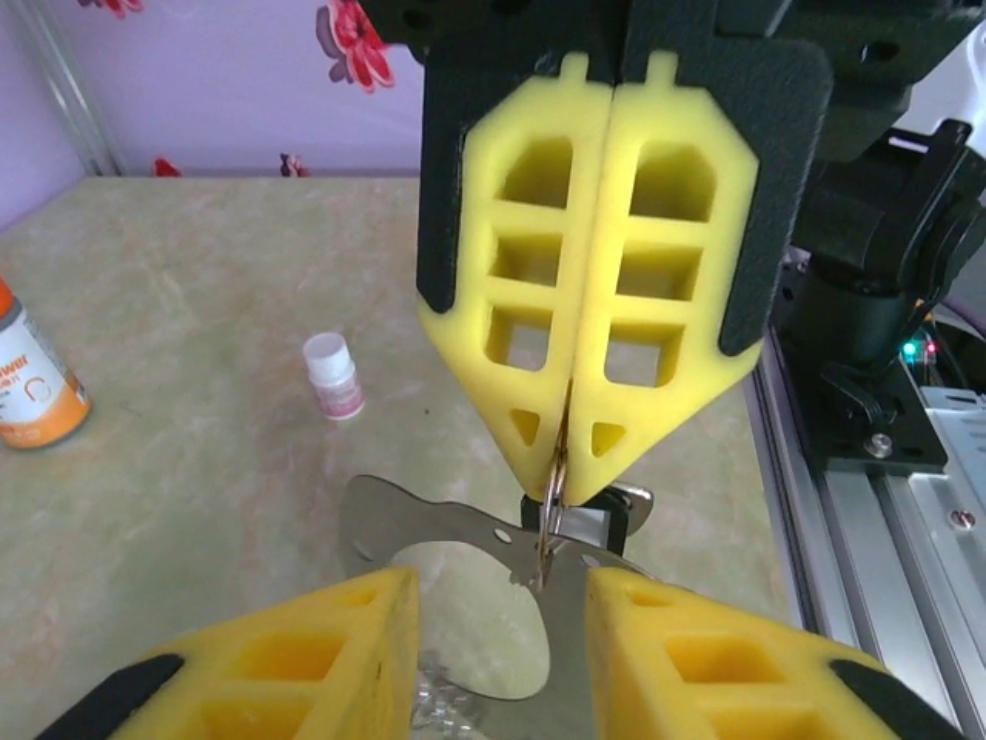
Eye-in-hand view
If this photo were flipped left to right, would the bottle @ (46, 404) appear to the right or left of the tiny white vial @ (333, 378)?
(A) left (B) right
(B)
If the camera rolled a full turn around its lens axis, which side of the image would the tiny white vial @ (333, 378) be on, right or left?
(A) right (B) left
(B)
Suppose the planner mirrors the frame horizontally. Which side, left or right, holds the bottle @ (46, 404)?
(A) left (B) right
(B)
